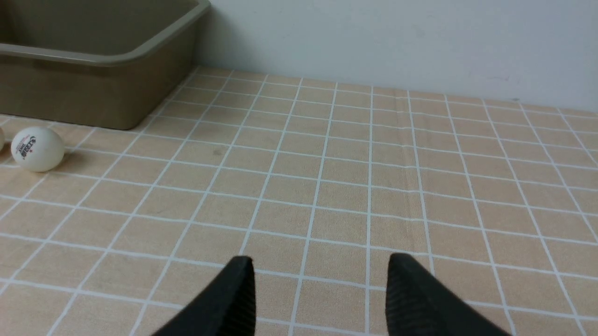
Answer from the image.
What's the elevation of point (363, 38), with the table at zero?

Its height is 63mm.

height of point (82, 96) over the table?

It's 42mm up.

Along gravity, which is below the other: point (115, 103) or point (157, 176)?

It's point (157, 176).

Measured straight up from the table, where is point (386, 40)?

Its height is 63mm.

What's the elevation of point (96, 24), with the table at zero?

It's 51mm up.

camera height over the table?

It's 242mm up.

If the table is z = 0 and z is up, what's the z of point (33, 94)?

Its height is 36mm.

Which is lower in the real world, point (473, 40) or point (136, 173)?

Point (136, 173) is lower.

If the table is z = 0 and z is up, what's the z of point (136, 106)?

It's 28mm up.

